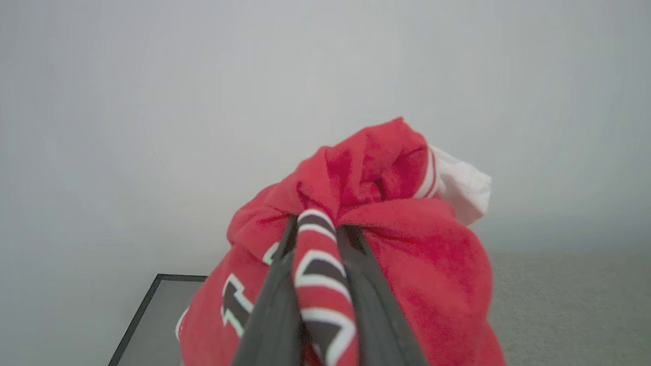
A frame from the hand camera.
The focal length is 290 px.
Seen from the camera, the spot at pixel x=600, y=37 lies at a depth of 13.1 in.
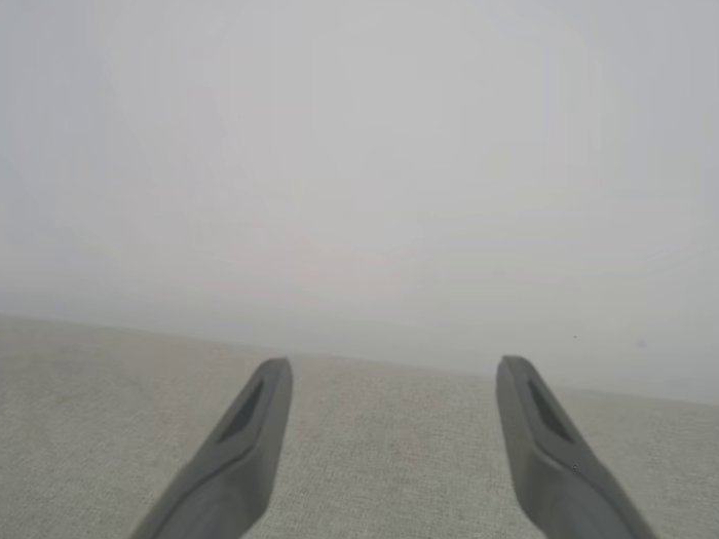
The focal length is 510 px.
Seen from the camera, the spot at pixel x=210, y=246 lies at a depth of 22.2 in.
